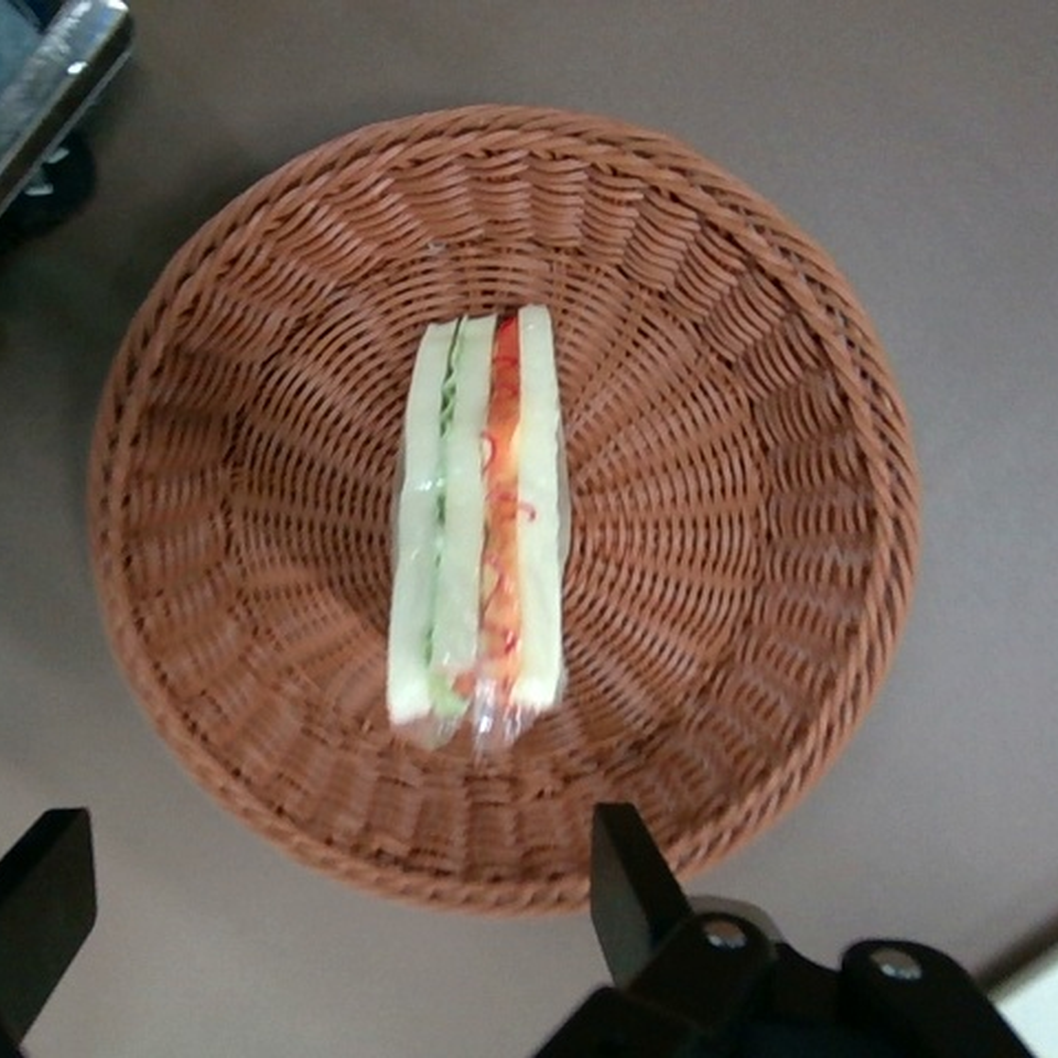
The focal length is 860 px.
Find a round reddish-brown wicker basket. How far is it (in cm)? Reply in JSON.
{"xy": [713, 397], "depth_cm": 31.8}
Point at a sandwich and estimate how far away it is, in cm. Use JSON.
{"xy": [481, 541], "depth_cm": 25.4}
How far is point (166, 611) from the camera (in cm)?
33.6
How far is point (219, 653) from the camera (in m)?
0.35
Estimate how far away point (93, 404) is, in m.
0.36
